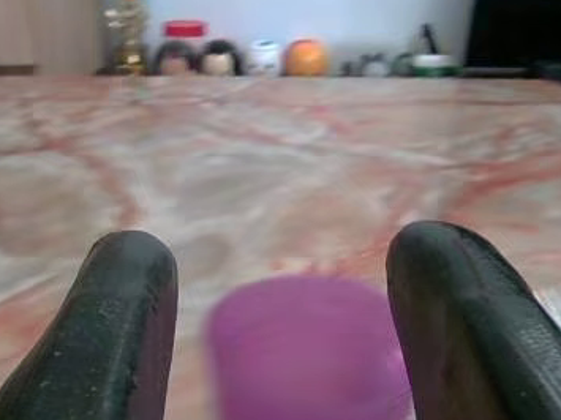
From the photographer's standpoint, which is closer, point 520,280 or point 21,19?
point 520,280

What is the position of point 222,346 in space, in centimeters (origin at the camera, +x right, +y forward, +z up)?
(-2.0, 21.3, -4.6)

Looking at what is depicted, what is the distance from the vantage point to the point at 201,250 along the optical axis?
0.442 meters

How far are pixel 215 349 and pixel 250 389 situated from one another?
0.86 inches

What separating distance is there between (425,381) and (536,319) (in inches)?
0.88

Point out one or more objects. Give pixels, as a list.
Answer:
- cup [307, 406]

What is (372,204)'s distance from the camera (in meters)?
0.526

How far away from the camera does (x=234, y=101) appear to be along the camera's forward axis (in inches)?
32.59

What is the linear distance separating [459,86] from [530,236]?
1.708 feet

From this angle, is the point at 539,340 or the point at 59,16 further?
the point at 59,16

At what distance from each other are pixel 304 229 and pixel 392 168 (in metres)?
0.166

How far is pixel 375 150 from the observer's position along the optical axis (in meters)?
0.651

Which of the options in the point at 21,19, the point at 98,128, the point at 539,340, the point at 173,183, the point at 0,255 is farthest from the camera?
the point at 21,19

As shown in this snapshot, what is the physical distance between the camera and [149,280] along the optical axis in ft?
0.276

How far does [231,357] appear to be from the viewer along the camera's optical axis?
0.686 ft

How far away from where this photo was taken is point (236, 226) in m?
0.479

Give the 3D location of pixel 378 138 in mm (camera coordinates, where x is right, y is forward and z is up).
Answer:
(103, 692, 76)

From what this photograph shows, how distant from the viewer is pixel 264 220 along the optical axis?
490 millimetres
